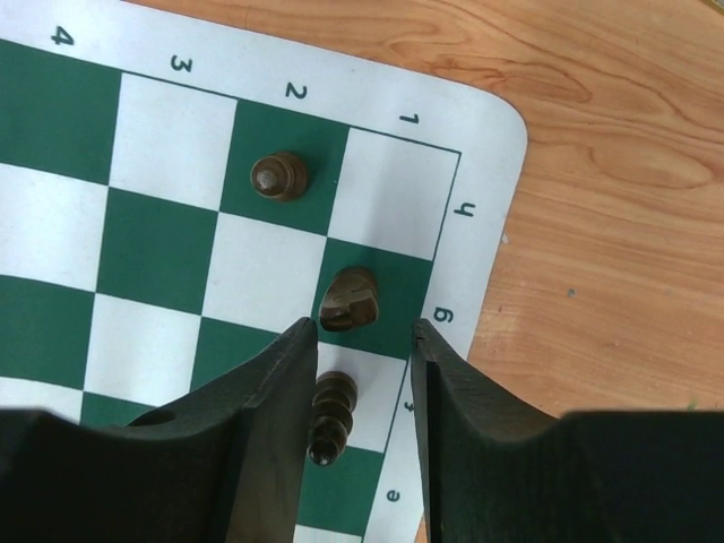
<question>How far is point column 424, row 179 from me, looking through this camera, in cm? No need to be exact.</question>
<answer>16 centimetres</answer>
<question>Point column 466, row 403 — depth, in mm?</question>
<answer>80 millimetres</answer>
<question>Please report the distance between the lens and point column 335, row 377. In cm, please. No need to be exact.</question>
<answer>17 centimetres</answer>
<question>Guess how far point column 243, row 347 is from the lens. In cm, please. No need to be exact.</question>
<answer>17 centimetres</answer>
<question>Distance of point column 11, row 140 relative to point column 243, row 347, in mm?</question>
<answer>101 millimetres</answer>
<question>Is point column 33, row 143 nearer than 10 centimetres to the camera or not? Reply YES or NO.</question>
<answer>NO</answer>
